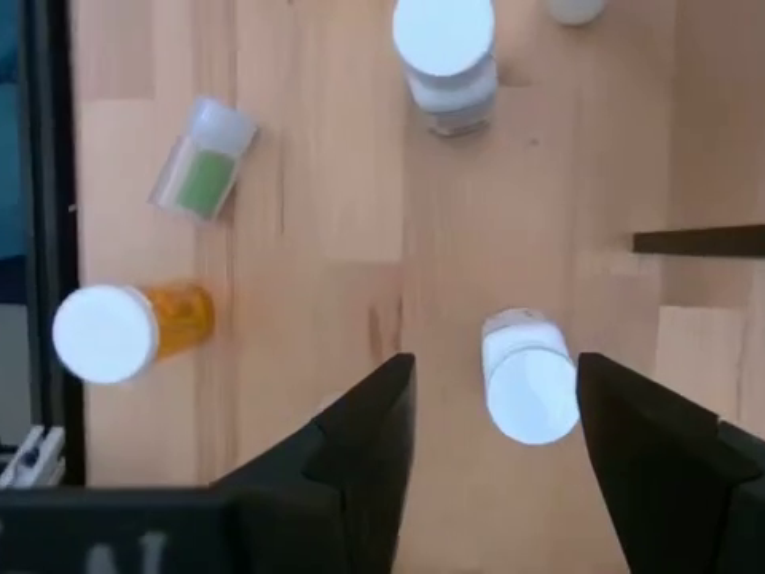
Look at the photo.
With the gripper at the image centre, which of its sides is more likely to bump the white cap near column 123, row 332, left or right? Left
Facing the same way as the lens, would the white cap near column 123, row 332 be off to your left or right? Left
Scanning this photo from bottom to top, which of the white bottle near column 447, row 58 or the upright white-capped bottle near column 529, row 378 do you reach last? The white bottle
